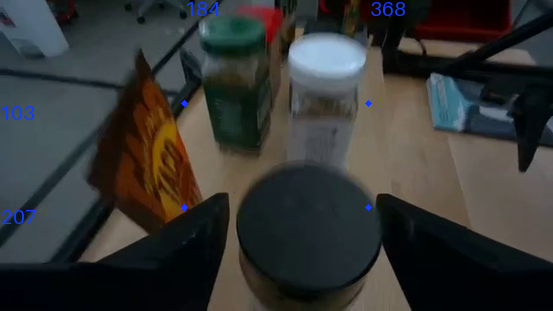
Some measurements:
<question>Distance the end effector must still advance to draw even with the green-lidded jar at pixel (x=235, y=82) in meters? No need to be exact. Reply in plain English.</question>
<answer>That'd be 0.10 meters.</answer>
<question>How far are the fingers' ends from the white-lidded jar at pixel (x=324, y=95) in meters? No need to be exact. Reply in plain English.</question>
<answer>I estimate 0.08 meters.</answer>
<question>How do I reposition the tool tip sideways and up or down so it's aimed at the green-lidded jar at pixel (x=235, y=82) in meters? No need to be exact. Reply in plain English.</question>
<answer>The move is 0.04 meters left and 0.04 meters up.</answer>
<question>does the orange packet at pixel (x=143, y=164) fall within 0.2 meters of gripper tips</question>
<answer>Yes</answer>
